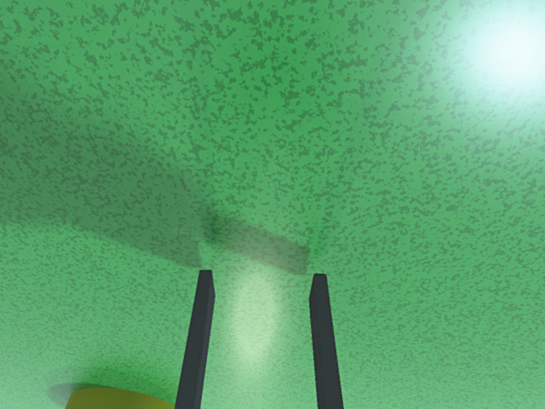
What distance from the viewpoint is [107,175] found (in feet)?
0.303

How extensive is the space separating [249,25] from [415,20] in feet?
0.099

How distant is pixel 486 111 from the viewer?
0.077 metres

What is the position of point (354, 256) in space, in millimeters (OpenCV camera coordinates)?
(25, 16, 111)

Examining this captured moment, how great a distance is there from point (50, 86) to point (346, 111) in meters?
0.065

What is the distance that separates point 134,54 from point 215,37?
17 millimetres

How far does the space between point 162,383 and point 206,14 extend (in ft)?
0.631

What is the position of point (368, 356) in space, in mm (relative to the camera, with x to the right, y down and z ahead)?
(42, 67, 159)

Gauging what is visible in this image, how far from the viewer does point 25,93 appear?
77 mm

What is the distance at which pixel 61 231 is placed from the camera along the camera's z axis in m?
0.109

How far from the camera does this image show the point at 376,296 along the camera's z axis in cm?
12.6

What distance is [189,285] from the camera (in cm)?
12.7

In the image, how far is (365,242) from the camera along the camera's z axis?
0.107 metres

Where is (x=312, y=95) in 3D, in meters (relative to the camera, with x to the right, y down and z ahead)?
(0.008, -0.023, 0.076)

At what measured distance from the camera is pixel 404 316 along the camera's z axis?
13.4 cm

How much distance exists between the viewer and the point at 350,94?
0.247ft
